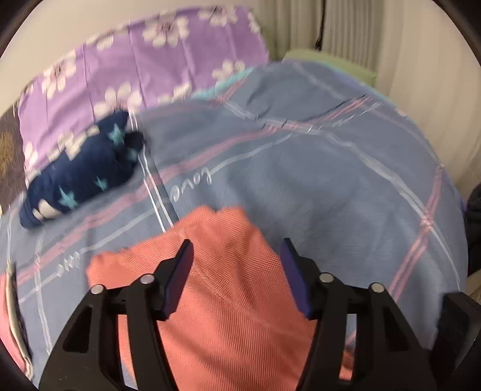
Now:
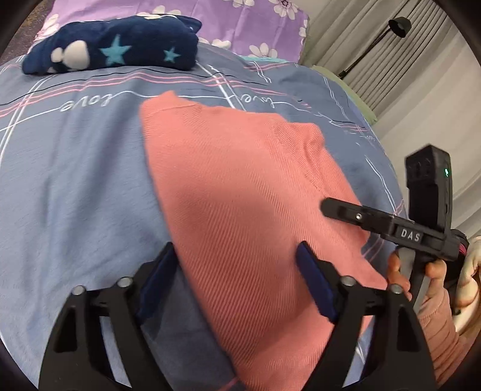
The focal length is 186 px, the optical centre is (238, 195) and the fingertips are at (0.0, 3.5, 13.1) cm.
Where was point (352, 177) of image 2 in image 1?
[338, 226]
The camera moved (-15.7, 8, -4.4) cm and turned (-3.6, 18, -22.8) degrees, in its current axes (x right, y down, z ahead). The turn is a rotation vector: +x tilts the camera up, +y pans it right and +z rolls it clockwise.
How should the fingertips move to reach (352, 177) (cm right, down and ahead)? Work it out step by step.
Match in image 1: (338, 226)
Lens distortion: too large to triangulate
Depth: about 25.5 cm
Right of the camera: about 18.3 cm
Down from the camera: about -2.9 cm
From the fingertips = (right, down, depth) - fingertips = (18.3, -2.9, 25.5) - (0.0, 3.5, 13.1) = (18.3, -6.4, 12.4) cm
Is that point where the fingertips would close? no
